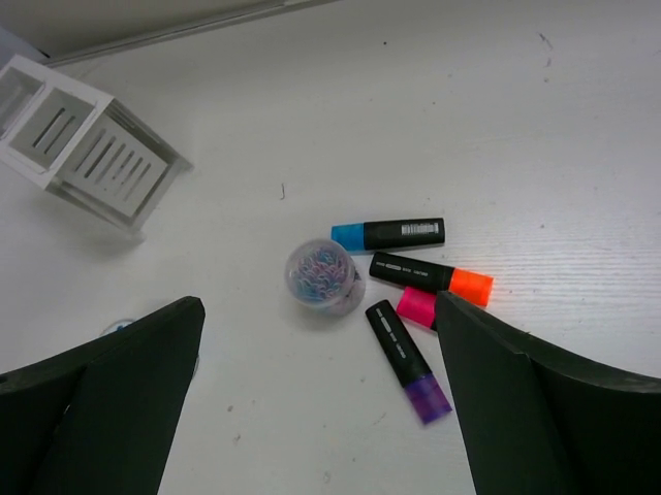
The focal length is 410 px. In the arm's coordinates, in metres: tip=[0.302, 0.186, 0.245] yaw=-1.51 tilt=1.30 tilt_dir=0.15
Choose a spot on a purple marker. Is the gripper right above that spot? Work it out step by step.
Purple marker: pixel (423, 391)
Going straight down, the gripper lands at: (405, 370)
Offset right in the picture ≈ 0.013 m
Offset up in the picture ≈ -0.016 m
Picture right, in the arm's axes = (cos(yaw), sin(yaw)) = (cos(-1.51), sin(-1.51)) = (0.061, -0.998)
Picture up, in the arm's axes = (-sin(yaw), cos(yaw)) = (0.998, 0.061)
Move = offset right × picture right + offset up × picture up = 0.013 × (0.061, -0.998) + (-0.016) × (0.998, 0.061) = (-0.015, -0.014) m
New position = tip + move = (0.302, 0.186) + (-0.015, -0.014) = (0.287, 0.172) m
Length of the move = √((-0.015)² + (-0.014)²) = 0.021 m
Lined up (within 0.02 m)? 0.021 ≥ 0.02, so no
